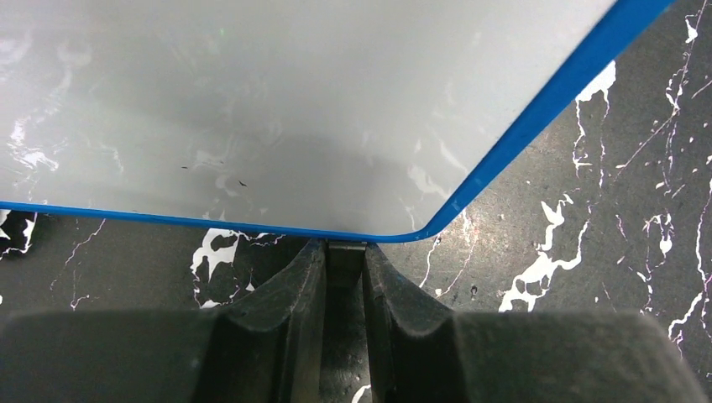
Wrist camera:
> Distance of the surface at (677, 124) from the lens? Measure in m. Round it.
0.17 m
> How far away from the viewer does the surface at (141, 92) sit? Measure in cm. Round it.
8 cm
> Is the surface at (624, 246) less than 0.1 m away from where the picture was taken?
no
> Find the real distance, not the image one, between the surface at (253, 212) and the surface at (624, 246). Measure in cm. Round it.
17 cm
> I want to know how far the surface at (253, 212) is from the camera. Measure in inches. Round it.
5 in
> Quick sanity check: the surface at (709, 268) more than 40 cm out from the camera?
no
